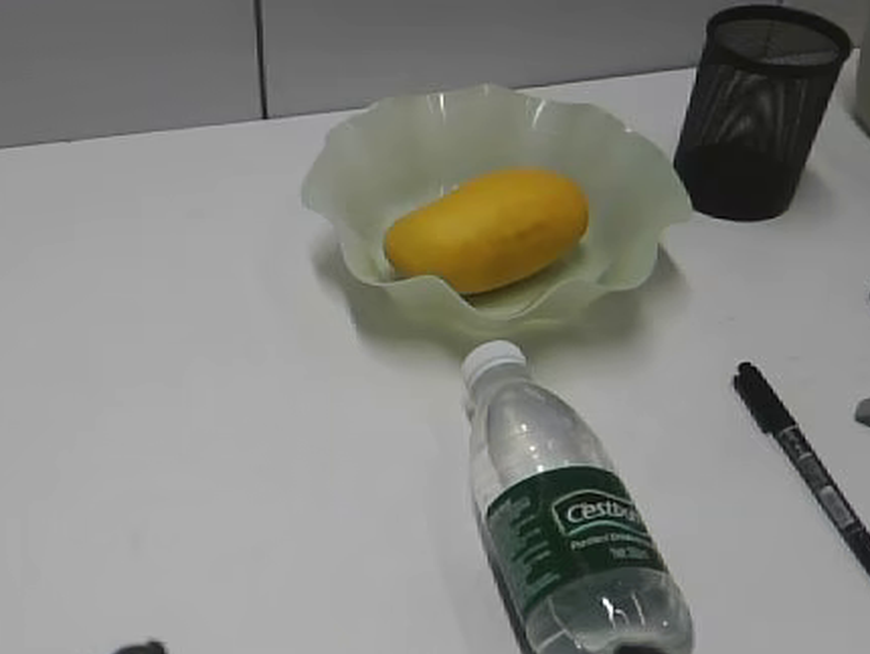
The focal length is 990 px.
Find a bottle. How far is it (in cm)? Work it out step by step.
Position in the image: (589, 586)
Edge pixels: (491, 545), (621, 485)
Size in pixels = √((621 - 491)² + (545 - 485)²) = 143 px
Physical size ≈ 5.8 cm
Depth = focal length · physical size / size in pixels = 990 · 5.8 / 143 = 40.2 cm
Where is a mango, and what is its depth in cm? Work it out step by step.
Position in the image: (508, 221)
Edge pixels: (463, 185), (516, 281)
Size in pixels = √((516 - 463)² + (281 - 185)²) = 110 px
Physical size ≈ 6.1 cm
Depth = focal length · physical size / size in pixels = 990 · 6.1 / 110 = 54.9 cm
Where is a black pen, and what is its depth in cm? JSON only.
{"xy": [769, 410], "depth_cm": 49.6}
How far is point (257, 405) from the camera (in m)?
0.505
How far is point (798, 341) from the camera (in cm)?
54.5
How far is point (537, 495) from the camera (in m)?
0.401
